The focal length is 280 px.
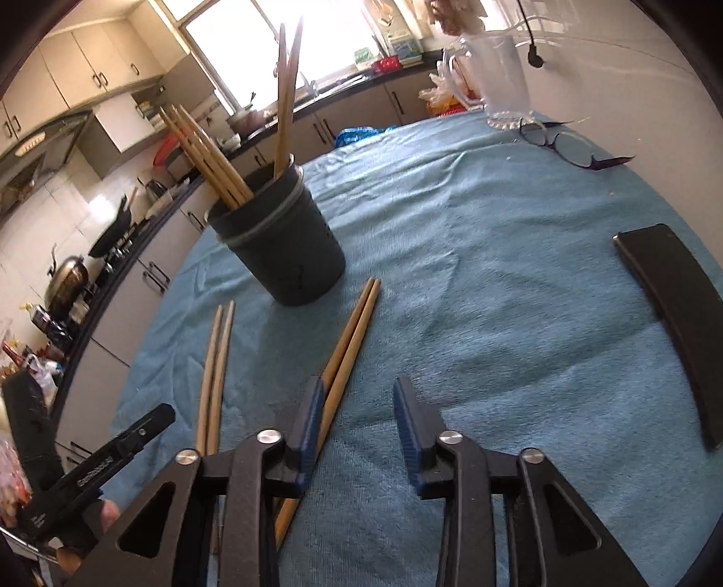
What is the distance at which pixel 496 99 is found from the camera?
0.897ft

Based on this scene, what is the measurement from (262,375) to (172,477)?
144 mm

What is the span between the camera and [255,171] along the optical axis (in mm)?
204

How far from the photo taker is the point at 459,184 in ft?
0.802

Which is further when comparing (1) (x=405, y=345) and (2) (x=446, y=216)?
(2) (x=446, y=216)

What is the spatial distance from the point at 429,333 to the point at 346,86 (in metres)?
1.423

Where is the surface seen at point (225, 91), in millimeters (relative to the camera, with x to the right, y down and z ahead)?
(-946, -1591, 1357)

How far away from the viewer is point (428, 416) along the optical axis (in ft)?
0.293

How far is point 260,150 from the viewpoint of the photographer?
4.071ft

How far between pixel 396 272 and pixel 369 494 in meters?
0.152

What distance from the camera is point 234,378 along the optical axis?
0.210m

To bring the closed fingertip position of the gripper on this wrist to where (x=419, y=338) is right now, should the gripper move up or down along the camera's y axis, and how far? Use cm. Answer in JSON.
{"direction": "up", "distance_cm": 2.1}

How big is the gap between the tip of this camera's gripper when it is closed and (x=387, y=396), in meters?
0.027

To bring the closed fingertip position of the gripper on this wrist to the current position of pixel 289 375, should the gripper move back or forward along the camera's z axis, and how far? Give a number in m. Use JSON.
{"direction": "forward", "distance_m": 0.058}

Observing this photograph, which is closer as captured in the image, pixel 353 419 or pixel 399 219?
pixel 353 419

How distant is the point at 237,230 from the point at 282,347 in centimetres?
9.3

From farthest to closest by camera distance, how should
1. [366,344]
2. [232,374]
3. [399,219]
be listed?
[399,219], [232,374], [366,344]

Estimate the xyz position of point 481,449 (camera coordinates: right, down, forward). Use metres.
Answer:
(0.038, 0.041, 0.070)

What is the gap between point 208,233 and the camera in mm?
507

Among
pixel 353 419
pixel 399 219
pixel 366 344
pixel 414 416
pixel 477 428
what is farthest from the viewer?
pixel 399 219

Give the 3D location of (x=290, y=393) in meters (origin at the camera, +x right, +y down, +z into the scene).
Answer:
(-0.044, 0.055, 0.177)

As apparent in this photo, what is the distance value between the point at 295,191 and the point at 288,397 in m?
0.139

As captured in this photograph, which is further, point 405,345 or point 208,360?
point 208,360

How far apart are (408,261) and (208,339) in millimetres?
211

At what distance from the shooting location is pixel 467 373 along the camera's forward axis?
137mm

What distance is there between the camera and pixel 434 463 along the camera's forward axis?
70 mm

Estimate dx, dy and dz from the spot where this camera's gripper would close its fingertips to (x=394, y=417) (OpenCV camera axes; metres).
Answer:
(0.019, 0.019, 0.010)
